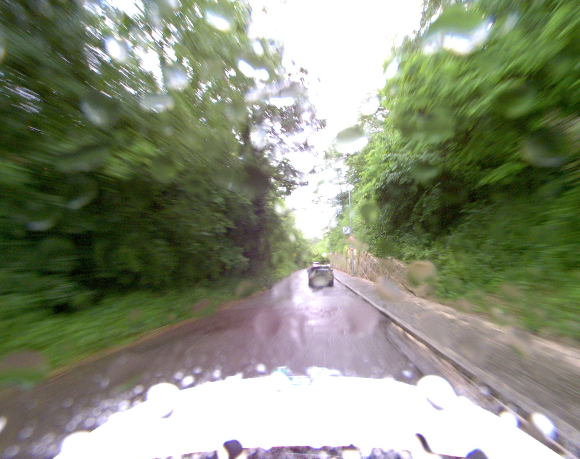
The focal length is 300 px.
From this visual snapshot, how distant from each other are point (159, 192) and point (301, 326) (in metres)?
7.82

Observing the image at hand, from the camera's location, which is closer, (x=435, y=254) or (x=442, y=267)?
(x=442, y=267)

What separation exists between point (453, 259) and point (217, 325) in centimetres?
755

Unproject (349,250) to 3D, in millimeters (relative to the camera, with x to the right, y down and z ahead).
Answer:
(6267, 2219, 31269)

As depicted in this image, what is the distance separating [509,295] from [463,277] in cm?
238

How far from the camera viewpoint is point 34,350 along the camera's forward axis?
4620 millimetres

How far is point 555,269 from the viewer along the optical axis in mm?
6156

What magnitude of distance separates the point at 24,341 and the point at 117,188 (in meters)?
3.51

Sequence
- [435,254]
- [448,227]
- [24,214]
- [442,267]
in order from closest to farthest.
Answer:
1. [24,214]
2. [442,267]
3. [435,254]
4. [448,227]

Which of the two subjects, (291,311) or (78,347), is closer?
(78,347)

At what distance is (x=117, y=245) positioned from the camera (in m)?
7.02

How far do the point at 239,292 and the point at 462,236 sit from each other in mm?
9539

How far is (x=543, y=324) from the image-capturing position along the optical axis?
16.6ft

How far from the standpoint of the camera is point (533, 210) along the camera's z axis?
25.6 feet

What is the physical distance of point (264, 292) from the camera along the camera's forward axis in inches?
639

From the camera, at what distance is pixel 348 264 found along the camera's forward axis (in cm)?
3195

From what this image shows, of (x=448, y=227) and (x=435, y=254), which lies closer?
(x=435, y=254)

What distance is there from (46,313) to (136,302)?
2.33 m

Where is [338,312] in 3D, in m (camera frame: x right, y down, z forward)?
(1.49, 2.53, 9.01)

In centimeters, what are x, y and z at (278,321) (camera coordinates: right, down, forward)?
(-31, 242, 783)

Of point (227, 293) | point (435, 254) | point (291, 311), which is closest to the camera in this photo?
point (291, 311)

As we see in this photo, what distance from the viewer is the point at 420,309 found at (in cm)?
769

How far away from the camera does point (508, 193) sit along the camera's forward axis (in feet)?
36.6
